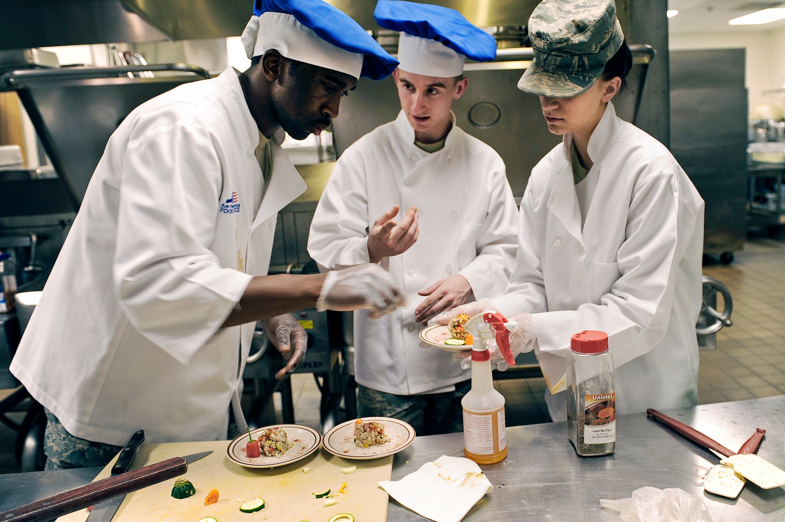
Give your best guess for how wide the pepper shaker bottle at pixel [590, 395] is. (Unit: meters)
0.08 m

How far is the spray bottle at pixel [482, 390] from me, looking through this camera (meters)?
1.25 m

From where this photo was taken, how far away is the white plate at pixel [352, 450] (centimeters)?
131 cm

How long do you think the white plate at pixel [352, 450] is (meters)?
0.16 m

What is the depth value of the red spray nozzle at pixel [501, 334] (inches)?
50 in

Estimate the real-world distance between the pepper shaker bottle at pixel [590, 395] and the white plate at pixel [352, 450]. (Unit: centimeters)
41 cm

